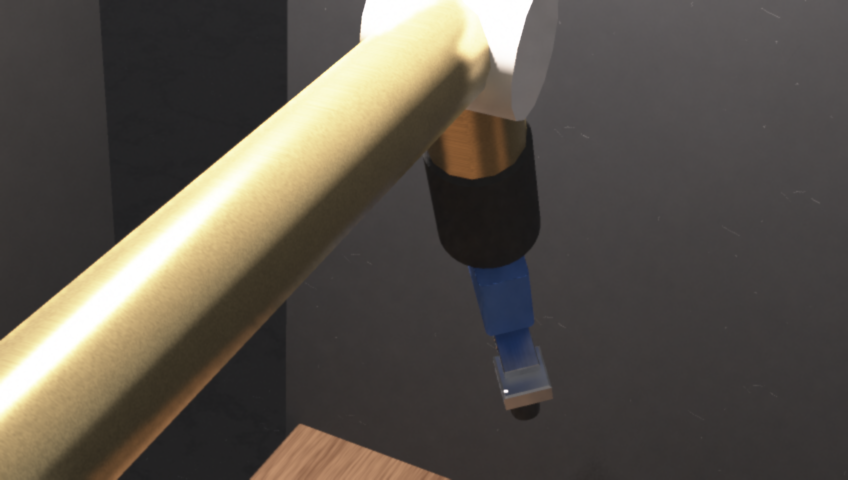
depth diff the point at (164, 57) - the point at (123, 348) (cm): 257.5
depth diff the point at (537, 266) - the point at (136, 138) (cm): -172.7
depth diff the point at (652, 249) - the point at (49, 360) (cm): 57.4
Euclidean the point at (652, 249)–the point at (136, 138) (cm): 188.2
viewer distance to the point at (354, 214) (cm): 51.1
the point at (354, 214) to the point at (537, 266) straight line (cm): 49.9
